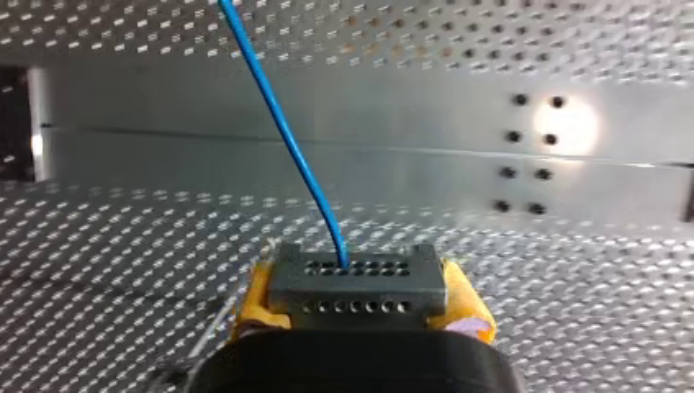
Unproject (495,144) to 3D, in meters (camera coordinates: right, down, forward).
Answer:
(0.125, -0.056, 0.421)

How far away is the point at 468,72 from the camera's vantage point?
40.7 cm

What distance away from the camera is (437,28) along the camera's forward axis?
400mm

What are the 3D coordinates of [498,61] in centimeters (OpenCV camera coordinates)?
(12.2, -12.2, 40.4)

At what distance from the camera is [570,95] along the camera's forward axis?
408 millimetres

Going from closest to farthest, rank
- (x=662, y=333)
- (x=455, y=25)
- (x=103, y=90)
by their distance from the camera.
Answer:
(x=455, y=25)
(x=103, y=90)
(x=662, y=333)

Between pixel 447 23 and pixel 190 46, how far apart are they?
213mm

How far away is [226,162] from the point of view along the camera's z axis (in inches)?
17.18

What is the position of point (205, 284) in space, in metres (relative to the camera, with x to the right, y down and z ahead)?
(-0.136, 0.070, 0.467)

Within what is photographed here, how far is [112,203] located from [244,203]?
0.122 metres

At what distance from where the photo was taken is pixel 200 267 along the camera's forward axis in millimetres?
463

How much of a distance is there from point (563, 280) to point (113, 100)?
0.430 m

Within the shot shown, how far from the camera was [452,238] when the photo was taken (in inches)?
17.45

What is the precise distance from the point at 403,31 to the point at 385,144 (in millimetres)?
93

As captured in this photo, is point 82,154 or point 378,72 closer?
point 378,72

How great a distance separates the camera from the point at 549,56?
401mm

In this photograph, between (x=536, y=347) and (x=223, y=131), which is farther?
(x=536, y=347)

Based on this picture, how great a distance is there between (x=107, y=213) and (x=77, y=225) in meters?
0.031

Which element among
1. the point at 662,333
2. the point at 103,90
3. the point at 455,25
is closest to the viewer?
the point at 455,25

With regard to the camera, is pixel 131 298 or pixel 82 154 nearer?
pixel 82 154

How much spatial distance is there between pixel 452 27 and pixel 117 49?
0.919 ft

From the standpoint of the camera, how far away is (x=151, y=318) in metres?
0.477

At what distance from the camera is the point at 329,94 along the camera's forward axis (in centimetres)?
41.7
